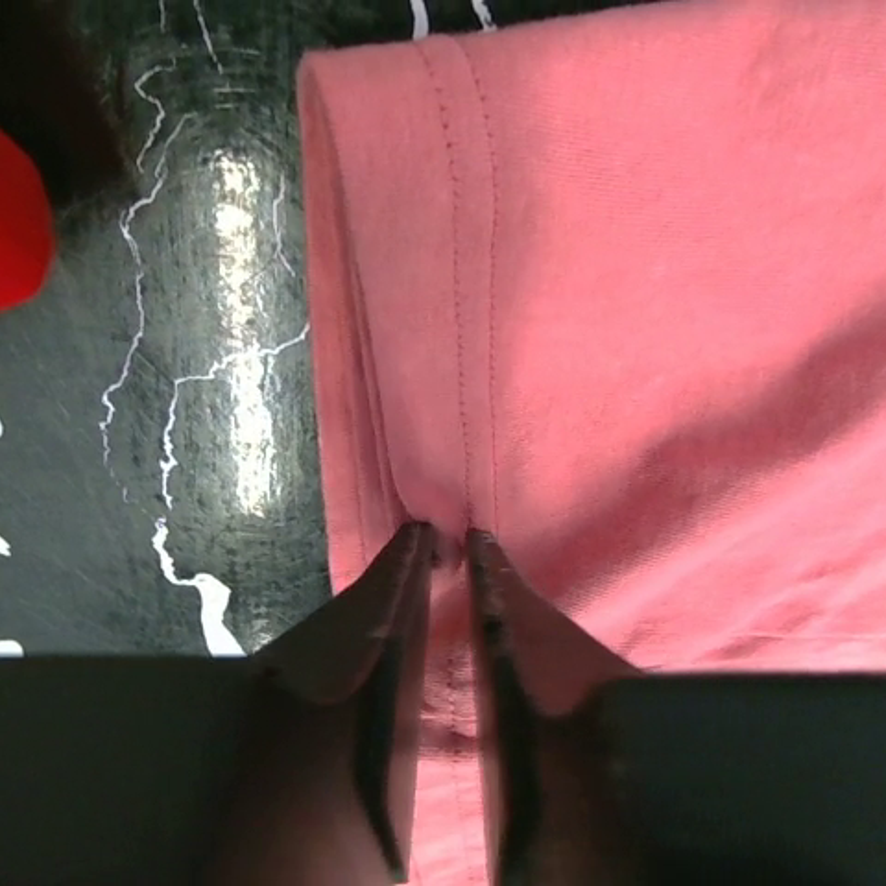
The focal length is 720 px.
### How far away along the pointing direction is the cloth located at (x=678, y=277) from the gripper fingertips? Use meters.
0.024 meters.

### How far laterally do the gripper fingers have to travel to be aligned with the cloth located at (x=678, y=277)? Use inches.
Right by 1.6 inches.

